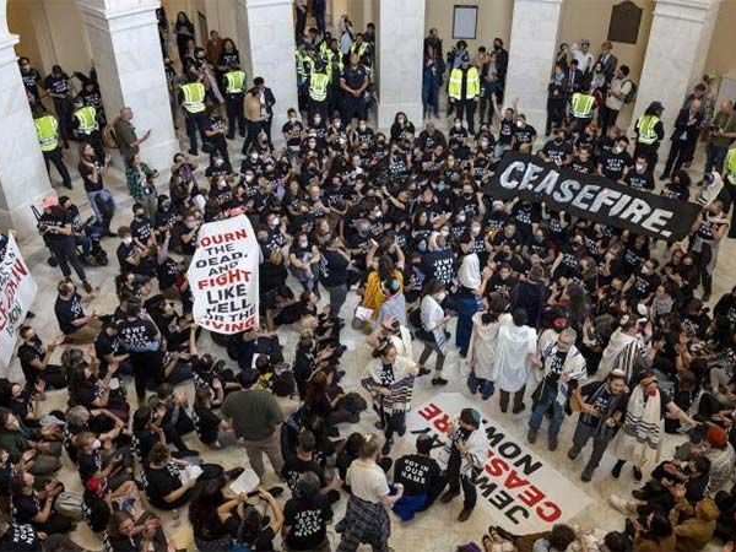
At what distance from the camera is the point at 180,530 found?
7620 mm

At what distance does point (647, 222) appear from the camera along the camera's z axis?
10597mm

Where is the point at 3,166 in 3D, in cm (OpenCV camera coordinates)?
(-559, -168, 1205)

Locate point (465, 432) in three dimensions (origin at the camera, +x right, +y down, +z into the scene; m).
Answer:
(0.88, 1.42, 7.03)

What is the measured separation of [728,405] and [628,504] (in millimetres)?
1728

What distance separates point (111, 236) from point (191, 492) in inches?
249

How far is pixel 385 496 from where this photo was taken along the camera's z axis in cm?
651

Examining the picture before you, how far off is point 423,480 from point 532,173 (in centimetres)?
583

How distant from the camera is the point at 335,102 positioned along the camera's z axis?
1607 cm

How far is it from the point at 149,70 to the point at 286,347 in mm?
6477

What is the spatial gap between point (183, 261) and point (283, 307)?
2.25 m

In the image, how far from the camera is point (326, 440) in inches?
306

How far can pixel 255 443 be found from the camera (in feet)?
25.1

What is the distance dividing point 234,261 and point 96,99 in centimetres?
753

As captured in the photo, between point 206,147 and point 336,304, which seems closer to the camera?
point 336,304

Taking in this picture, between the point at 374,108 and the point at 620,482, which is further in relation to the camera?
the point at 374,108

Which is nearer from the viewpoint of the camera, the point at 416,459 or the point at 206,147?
the point at 416,459

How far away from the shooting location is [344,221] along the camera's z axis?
37.5ft

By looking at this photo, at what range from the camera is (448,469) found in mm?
7450

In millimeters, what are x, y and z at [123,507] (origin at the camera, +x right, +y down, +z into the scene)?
(-2076, 1962, 6649)

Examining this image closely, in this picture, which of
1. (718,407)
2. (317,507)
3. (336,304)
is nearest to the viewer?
(317,507)

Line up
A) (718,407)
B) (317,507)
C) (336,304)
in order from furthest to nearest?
(336,304) → (718,407) → (317,507)

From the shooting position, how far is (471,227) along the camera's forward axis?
34.9 feet
